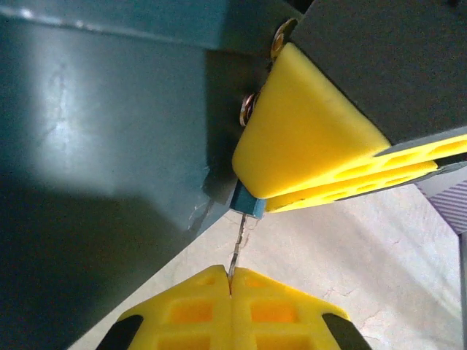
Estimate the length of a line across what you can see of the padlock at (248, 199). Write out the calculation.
Actual size ≈ 1.1 cm
Opposite edges: (232, 194), (265, 205)
Size in pixels = sqrt((265 - 232)^2 + (205 - 194)^2) = 35 px
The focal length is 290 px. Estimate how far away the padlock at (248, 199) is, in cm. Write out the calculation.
Distance from the camera = focal length * actual size / size in pixels = 290 * 1.1 / 35 = 9.1 cm
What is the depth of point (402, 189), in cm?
47.2
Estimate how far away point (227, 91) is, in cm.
8.0
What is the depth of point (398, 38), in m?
0.06
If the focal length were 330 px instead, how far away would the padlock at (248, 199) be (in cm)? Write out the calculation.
Distance from the camera = focal length * actual size / size in pixels = 330 * 1.1 / 35 = 10.4 cm
